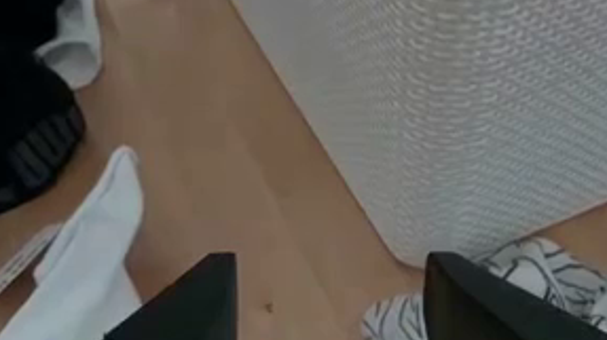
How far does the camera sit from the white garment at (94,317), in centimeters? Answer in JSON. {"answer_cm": 28.4}
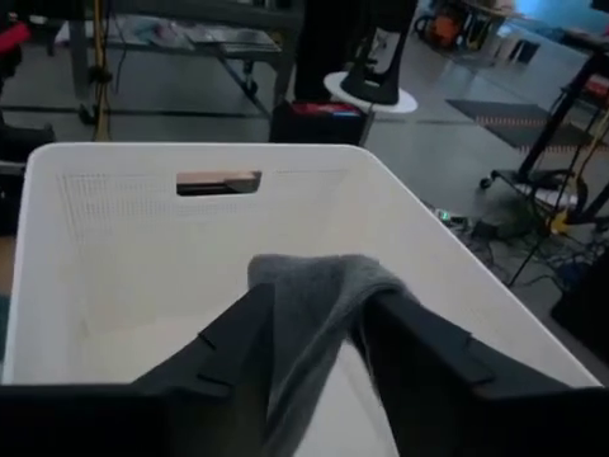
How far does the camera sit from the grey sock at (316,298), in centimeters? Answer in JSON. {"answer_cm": 11.1}
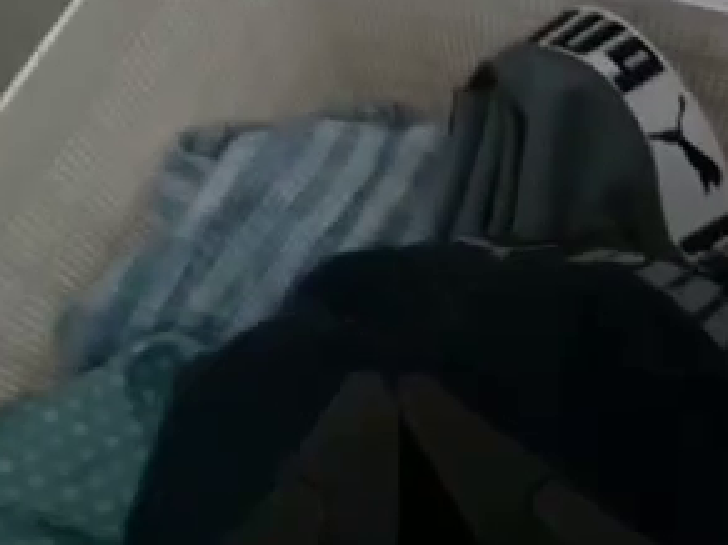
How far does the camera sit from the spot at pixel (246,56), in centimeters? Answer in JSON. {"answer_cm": 32.1}
